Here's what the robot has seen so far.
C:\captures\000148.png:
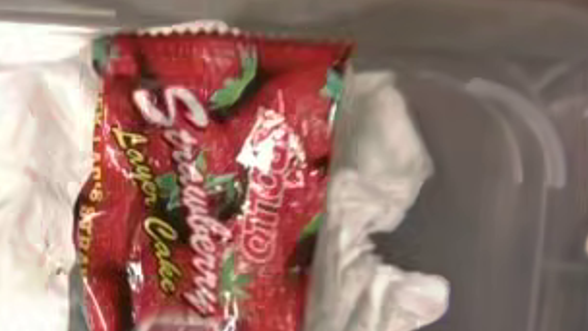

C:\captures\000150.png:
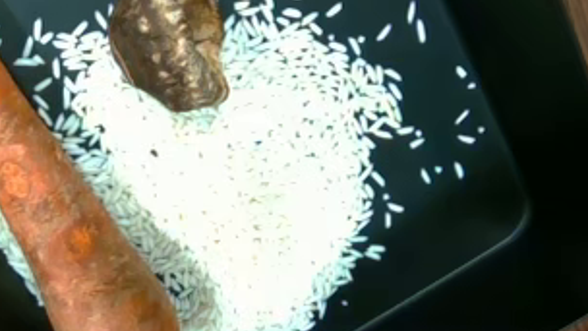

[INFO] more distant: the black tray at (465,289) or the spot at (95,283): the black tray at (465,289)
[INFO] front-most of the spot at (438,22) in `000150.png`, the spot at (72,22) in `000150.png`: the spot at (72,22) in `000150.png`
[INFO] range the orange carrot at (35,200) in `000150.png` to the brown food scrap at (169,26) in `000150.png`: 0.060 m
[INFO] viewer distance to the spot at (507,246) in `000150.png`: 0.247 m
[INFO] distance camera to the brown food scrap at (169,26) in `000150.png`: 0.162 m
